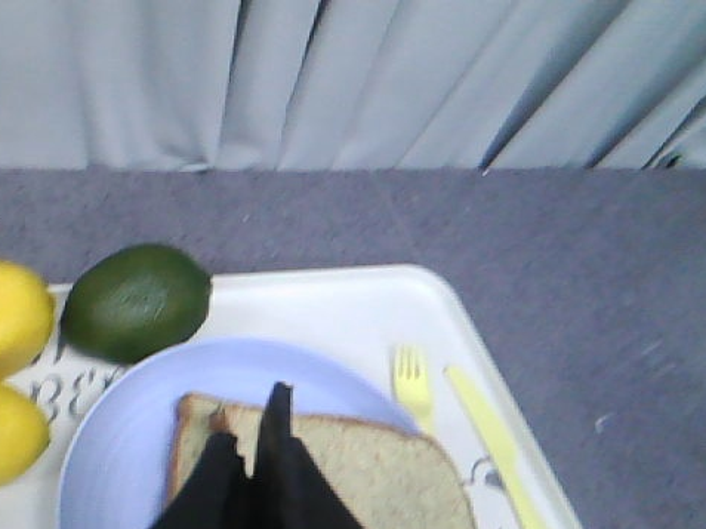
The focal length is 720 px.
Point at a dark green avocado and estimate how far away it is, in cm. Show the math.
Pixel: (135, 301)
Edge pixels: (61, 336), (205, 271)
Size in the image = √((205 - 61)² + (336 - 271)²) = 158 px
Actual size ≈ 8.8 cm
Distance from the camera = focal length · actual size / size in the image = 720 · 8.8 / 158 = 40.1 cm
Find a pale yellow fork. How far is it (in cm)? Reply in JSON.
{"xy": [413, 390], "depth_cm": 48.7}
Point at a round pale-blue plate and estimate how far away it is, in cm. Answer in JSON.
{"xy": [123, 476], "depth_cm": 39.6}
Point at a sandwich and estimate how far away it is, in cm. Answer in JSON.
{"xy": [395, 504], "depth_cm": 37.2}
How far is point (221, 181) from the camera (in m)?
0.550
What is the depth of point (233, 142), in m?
0.535
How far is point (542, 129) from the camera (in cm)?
65.3
